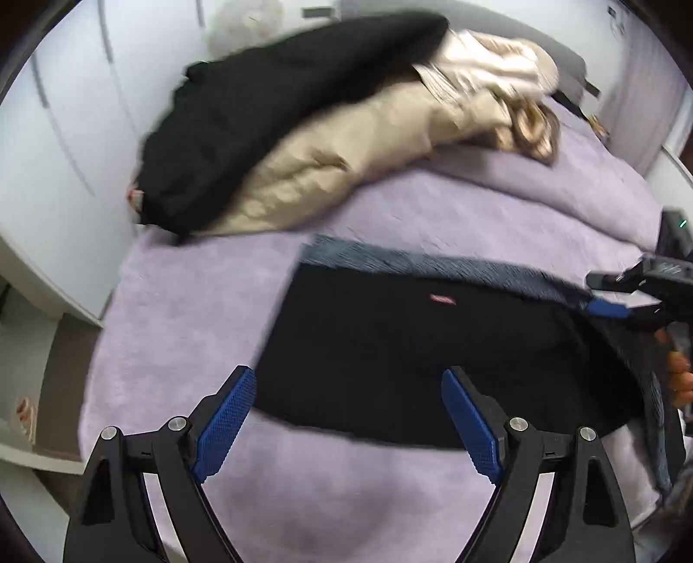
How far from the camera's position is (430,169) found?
1.092 ft

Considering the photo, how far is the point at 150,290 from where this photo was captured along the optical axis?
0.734 ft

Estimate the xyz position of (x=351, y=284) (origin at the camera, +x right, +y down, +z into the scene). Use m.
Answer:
(0.003, -0.010, 0.233)

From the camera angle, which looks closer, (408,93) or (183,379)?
(183,379)

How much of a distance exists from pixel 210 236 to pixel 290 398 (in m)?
0.19

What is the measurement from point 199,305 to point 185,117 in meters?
0.18

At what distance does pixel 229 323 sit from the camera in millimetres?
213

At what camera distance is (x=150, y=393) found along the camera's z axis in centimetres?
17.4

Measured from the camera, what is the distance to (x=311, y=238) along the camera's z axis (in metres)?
0.27

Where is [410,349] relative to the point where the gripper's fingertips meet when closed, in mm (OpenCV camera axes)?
(50, 8, 73)

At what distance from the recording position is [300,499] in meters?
0.15

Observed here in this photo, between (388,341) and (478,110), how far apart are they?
12.54 inches

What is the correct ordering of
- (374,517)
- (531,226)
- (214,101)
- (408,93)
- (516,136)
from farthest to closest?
(516,136), (531,226), (408,93), (214,101), (374,517)

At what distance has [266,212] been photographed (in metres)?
0.26

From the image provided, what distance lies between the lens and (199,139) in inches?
7.43

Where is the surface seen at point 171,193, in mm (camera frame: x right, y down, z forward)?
(-166, -96, 198)

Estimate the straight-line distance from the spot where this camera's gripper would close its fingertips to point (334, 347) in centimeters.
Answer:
7.4

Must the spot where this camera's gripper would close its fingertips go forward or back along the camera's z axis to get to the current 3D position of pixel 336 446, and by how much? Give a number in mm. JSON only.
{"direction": "forward", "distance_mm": 43}

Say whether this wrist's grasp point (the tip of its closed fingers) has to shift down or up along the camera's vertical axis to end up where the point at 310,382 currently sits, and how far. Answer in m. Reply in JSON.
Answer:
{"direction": "down", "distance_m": 0.030}

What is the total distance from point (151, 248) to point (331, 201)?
21.8cm

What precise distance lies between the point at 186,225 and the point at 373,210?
203mm

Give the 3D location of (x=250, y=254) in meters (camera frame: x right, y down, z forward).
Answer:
(-0.097, -0.041, 0.250)

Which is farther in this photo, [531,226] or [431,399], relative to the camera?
[531,226]

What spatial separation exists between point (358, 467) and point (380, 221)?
237mm

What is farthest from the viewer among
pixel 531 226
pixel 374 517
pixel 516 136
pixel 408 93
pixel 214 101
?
pixel 516 136

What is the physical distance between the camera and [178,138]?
0.598ft

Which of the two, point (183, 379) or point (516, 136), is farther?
point (516, 136)
